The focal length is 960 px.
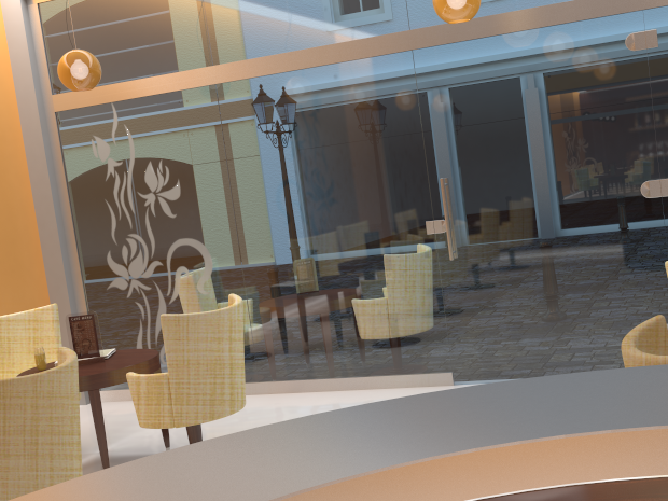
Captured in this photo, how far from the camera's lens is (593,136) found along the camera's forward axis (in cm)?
651

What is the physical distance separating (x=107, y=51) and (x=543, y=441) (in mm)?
6847

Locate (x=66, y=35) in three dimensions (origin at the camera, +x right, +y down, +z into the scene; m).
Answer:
(-2.20, -1.78, 8.08)

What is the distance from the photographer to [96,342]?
619cm

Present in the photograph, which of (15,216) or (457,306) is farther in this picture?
(15,216)

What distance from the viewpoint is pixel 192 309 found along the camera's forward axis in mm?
7932

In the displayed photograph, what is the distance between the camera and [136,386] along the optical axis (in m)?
5.60

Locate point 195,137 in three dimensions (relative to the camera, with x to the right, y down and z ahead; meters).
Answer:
(-1.10, -0.90, 7.73)

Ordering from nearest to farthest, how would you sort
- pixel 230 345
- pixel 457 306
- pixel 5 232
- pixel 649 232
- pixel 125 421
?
pixel 230 345
pixel 649 232
pixel 457 306
pixel 125 421
pixel 5 232

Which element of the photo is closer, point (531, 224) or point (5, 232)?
point (531, 224)

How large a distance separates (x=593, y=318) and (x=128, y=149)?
13.0 feet

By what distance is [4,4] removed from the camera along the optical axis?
8.18 meters

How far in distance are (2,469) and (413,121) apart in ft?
13.1

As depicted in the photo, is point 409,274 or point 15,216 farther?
point 15,216

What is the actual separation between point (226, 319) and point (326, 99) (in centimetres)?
232

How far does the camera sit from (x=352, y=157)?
23.7 feet

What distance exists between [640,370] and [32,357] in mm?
5627

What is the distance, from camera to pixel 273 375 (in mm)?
7717

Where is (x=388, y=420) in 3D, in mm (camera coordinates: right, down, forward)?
(120, 374, 2088)

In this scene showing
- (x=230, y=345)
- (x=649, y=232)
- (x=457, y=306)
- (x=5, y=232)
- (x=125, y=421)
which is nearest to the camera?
(x=230, y=345)

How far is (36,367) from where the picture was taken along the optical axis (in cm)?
635

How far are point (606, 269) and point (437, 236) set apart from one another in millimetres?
1246

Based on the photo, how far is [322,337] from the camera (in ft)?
24.6
